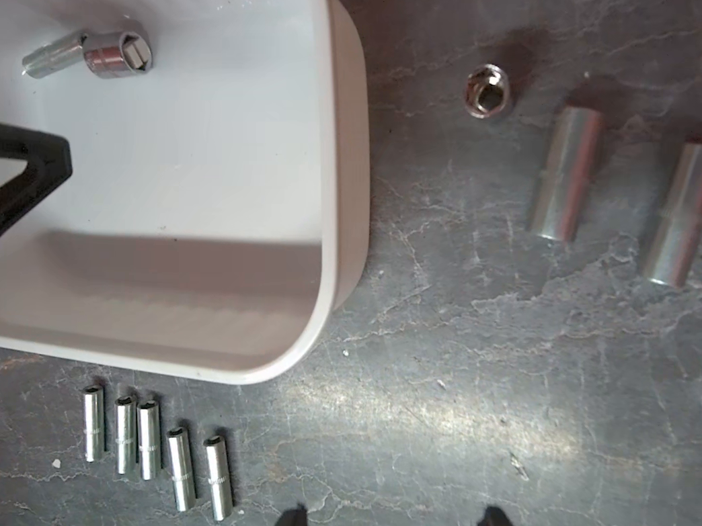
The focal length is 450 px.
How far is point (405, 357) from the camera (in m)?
0.22
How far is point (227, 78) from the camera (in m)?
0.23
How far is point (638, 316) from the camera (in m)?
0.19
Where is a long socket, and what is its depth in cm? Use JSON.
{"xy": [216, 454], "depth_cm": 26.6}
